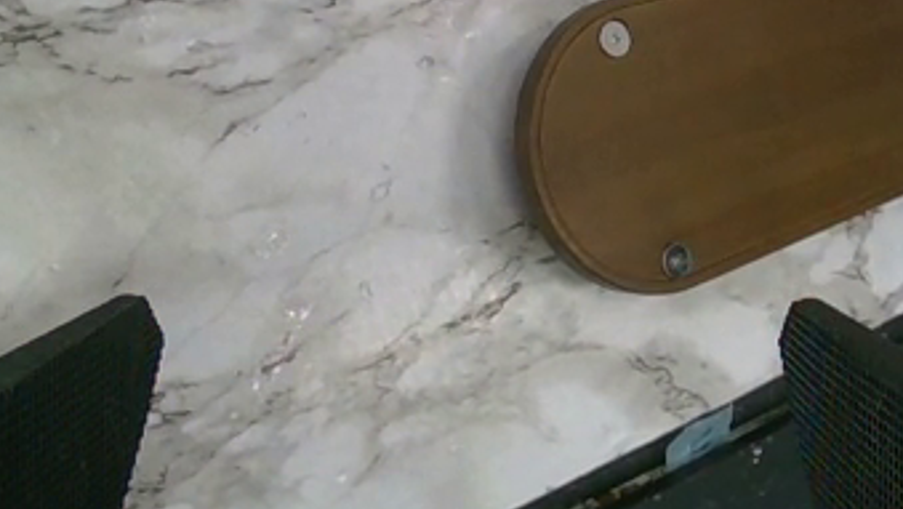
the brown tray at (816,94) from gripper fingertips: 26.8 cm
